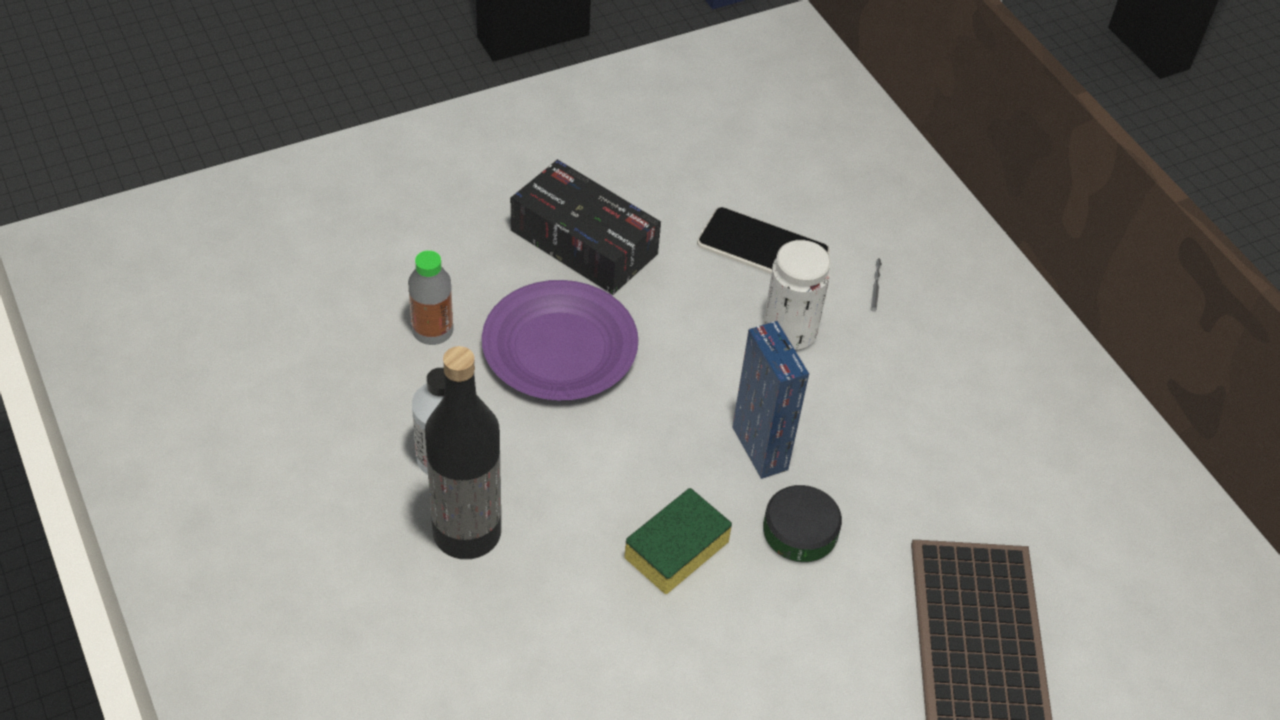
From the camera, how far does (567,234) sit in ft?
6.589

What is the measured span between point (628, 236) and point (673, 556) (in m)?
0.450

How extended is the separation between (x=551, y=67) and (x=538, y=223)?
57.42 inches

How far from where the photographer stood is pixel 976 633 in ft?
5.678

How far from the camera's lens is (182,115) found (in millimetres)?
3268

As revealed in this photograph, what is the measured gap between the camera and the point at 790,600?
69.42 inches

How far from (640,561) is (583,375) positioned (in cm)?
27.8

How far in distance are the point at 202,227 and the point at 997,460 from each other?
1.025m

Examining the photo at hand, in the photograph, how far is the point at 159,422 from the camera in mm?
1866

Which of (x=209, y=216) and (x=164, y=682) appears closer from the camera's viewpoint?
(x=164, y=682)

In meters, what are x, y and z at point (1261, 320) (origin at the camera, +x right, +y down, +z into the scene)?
(0.665, -0.042, 1.740)

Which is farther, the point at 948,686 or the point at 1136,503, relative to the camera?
the point at 1136,503

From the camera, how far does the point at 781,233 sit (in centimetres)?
209.9

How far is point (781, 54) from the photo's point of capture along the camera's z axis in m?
2.336

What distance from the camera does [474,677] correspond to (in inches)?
66.29

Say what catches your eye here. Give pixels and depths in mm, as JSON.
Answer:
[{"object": "phone", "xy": [747, 239], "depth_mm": 2089}, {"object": "box", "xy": [585, 226], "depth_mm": 2014}]

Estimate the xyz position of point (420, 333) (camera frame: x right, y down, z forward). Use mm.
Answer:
(-263, -32, 1949)

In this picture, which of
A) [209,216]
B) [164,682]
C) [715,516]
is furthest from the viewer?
[209,216]
